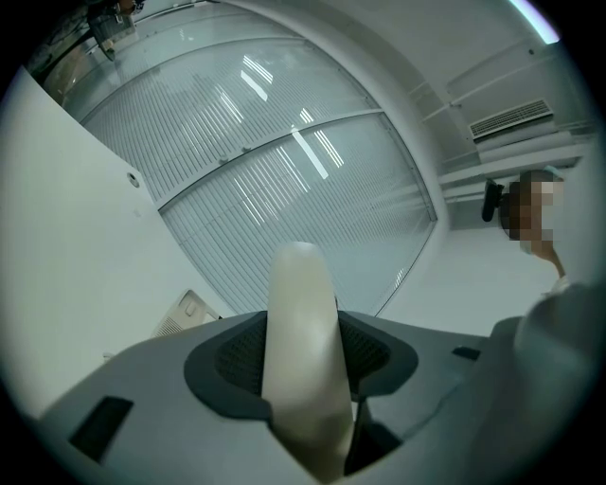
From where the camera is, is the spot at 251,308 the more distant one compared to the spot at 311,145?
No.
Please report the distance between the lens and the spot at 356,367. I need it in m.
From where the picture was taken, the spot at 356,367 is about 0.063 meters away.
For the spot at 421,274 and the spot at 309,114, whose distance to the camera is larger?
Depth comparison of the spot at 421,274 and the spot at 309,114: the farther is the spot at 421,274.
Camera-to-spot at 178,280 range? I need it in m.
Looking through the camera, the spot at 178,280 is about 0.319 meters away.
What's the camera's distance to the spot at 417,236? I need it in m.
The z-distance from the camera to the spot at 417,236 is 0.946 meters.
